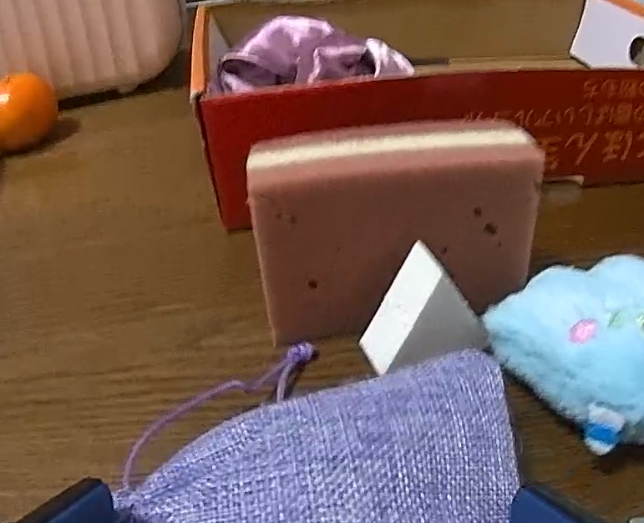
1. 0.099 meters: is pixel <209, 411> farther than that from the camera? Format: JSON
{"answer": true}
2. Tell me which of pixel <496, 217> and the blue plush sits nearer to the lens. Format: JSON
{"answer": "blue plush"}
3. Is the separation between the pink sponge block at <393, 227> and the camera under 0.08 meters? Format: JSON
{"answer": false}
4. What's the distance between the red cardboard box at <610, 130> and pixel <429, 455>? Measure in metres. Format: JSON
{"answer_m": 0.224}
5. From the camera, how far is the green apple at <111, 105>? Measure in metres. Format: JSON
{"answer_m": null}
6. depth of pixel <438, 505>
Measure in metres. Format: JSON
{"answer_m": 0.131}
